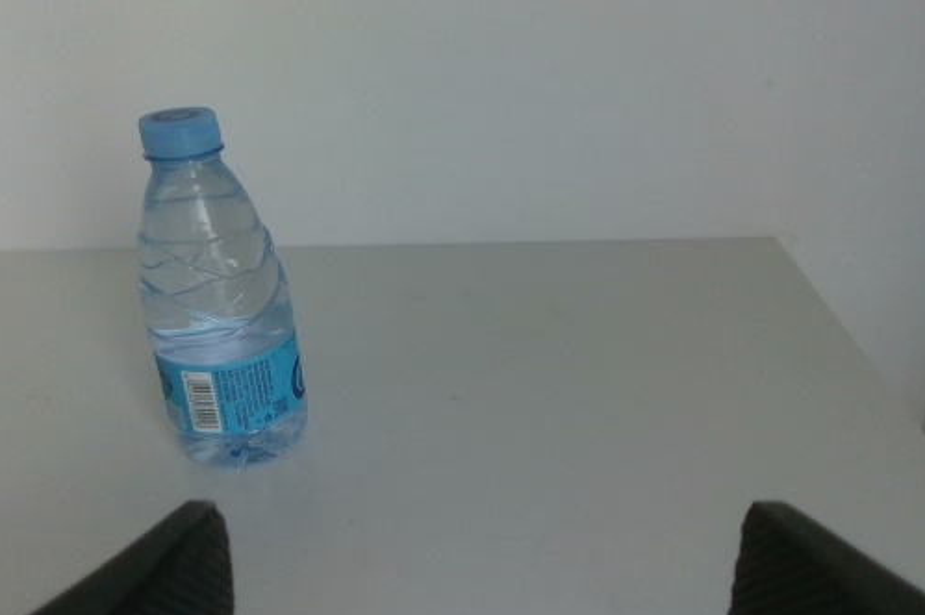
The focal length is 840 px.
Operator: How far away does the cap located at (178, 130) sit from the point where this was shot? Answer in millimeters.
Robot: 334 mm.
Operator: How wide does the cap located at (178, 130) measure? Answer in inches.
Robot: 1.2 in.
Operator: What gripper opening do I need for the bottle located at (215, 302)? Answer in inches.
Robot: 2.4 in.
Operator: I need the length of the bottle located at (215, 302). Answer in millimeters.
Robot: 167 mm.
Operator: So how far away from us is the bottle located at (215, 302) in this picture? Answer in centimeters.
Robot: 36.5 cm.
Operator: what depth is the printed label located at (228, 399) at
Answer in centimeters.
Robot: 38.5 cm.
